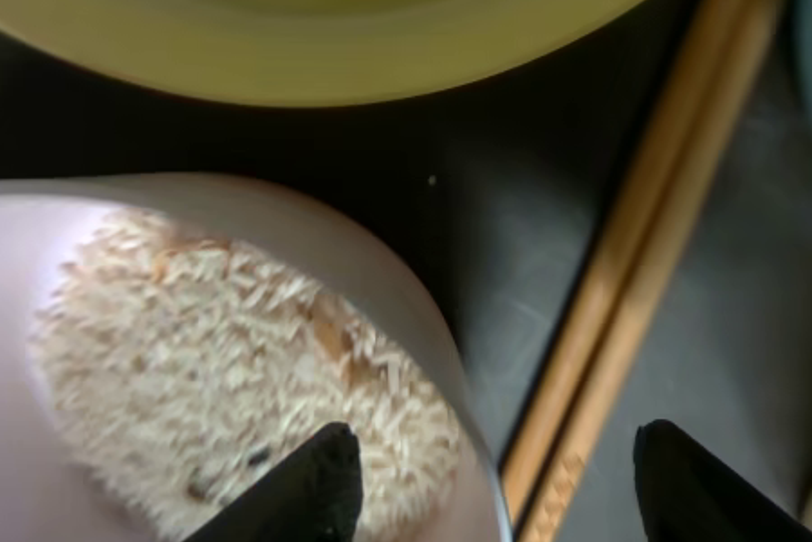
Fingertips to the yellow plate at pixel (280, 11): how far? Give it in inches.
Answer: My estimate: 3.3 in.
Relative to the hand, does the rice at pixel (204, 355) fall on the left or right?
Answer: It's left for the rice at pixel (204, 355).
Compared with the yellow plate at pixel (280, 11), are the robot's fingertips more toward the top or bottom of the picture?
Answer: The robot's fingertips are closer to the bottom edge than the yellow plate at pixel (280, 11).
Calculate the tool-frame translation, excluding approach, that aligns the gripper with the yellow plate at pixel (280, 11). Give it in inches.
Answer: It's 1.4 in to the left and 2.5 in up in the gripper's frame.
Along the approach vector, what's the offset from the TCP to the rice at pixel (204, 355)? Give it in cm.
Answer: About 2.9 cm along the axis.
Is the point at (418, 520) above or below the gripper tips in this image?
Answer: In the image, the point at (418, 520) is below the gripper tips.
